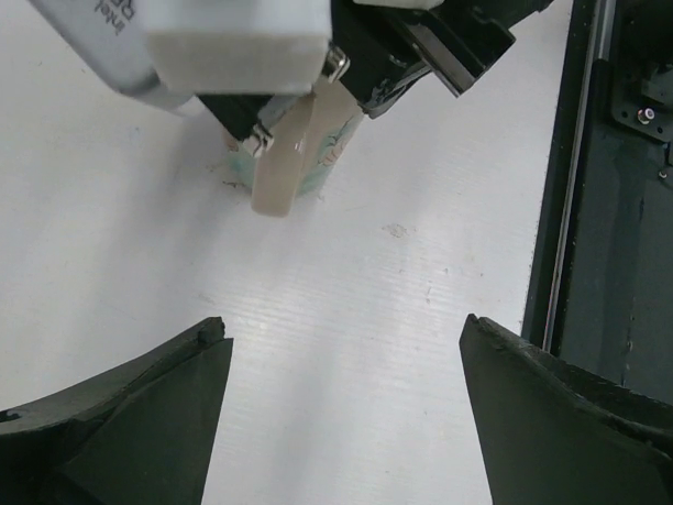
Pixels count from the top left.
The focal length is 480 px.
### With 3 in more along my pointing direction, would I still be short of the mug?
yes

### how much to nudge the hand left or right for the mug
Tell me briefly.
Roughly 0.6 in left for the mug.

